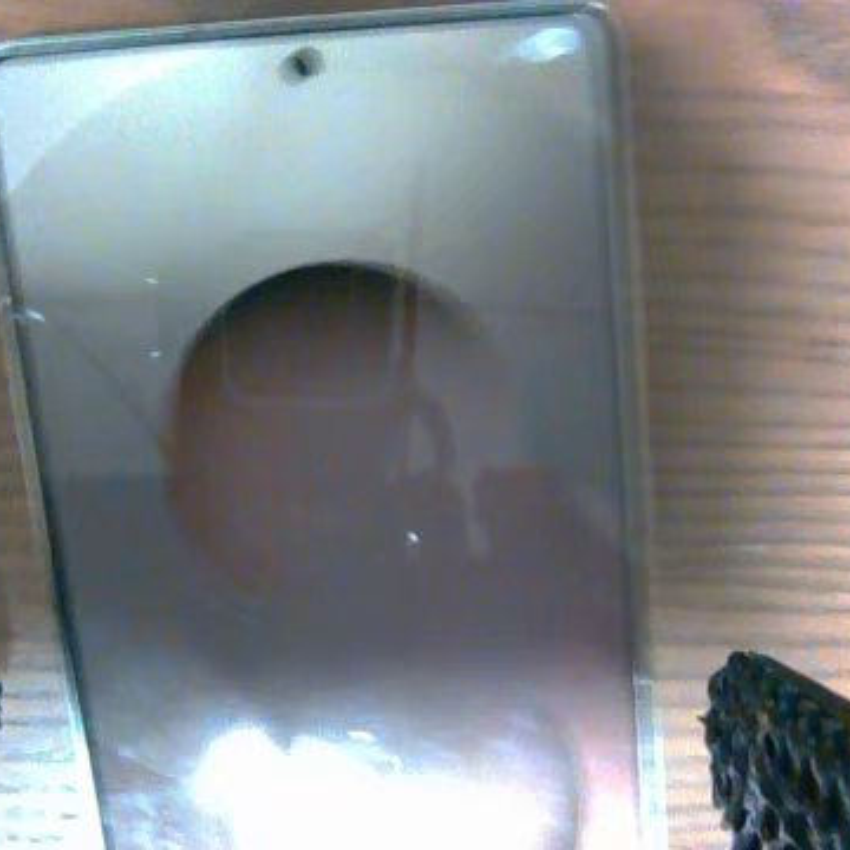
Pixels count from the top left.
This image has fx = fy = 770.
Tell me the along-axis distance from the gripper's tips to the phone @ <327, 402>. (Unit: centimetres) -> 2.4 cm.
